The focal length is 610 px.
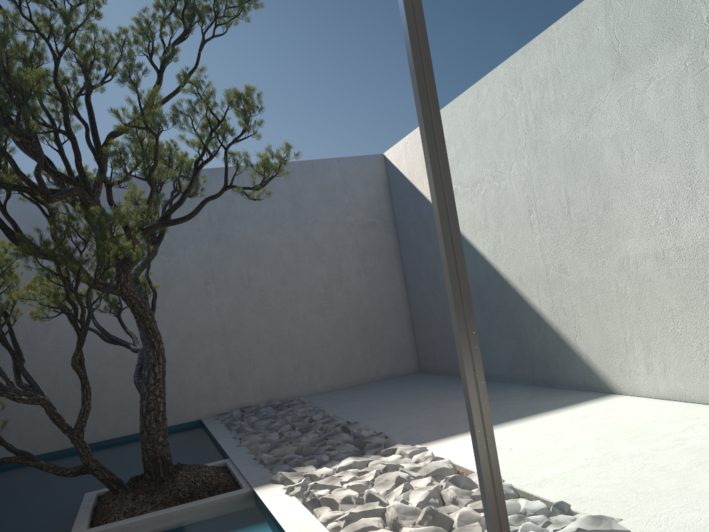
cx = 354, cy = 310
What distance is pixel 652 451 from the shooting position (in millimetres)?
1409

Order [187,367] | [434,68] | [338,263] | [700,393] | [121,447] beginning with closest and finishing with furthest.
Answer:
1. [434,68]
2. [700,393]
3. [121,447]
4. [187,367]
5. [338,263]

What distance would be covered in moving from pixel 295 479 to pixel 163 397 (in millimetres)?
976

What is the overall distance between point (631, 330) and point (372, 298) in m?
6.10

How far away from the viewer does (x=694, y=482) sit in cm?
145

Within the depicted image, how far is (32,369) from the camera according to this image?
245 inches

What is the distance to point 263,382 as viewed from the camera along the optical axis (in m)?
7.00

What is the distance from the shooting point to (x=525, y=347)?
1.31 m

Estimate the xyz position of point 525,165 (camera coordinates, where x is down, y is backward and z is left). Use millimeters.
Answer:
(-314, -1330, -371)

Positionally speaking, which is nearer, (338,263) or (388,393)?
(388,393)

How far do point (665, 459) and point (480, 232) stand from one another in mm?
698

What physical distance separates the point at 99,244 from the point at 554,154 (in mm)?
2401

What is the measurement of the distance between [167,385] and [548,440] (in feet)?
19.3

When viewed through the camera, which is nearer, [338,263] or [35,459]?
[35,459]

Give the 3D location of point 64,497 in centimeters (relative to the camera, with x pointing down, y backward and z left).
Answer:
(134, -441, 209)

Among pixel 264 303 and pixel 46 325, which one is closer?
pixel 46 325

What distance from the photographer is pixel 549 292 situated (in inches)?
52.6

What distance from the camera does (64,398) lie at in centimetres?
631

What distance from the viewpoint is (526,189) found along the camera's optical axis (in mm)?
1328

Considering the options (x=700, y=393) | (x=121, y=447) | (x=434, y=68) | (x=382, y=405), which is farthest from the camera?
(x=121, y=447)

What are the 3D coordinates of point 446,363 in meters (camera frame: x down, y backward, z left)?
(0.60, -6.95, -1.04)

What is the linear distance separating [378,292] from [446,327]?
3.63 feet

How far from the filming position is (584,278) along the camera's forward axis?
1368 mm
